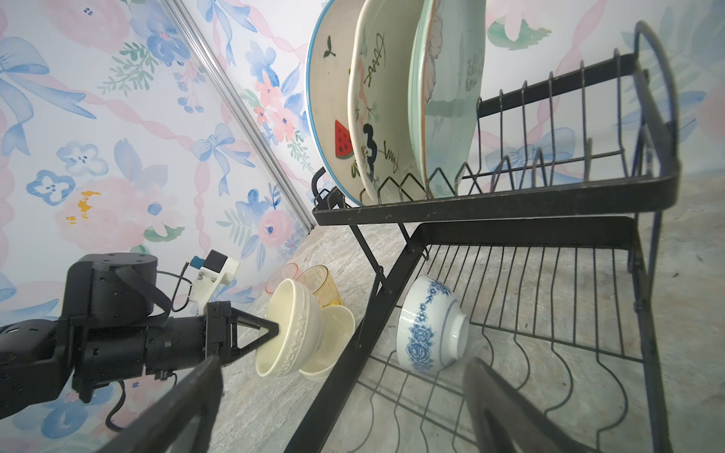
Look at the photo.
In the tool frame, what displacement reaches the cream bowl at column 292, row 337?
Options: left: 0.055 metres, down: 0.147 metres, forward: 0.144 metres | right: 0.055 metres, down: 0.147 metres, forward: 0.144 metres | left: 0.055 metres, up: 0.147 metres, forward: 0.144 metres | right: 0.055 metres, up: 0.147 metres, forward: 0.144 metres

left: 0.055 metres, down: 0.147 metres, forward: 0.144 metres

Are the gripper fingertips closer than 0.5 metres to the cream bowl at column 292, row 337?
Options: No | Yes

Yes

